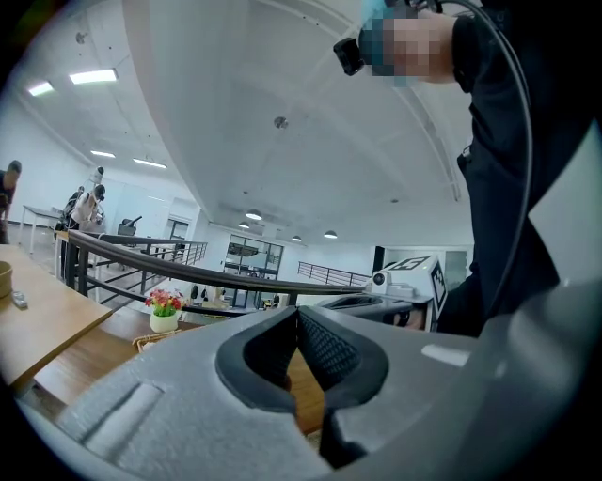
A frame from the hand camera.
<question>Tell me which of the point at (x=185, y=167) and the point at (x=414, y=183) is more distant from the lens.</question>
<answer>The point at (x=414, y=183)</answer>
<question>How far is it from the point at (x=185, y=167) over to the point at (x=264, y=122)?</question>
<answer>Around 1.63 m</answer>
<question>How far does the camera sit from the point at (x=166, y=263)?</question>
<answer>Around 0.61 m</answer>
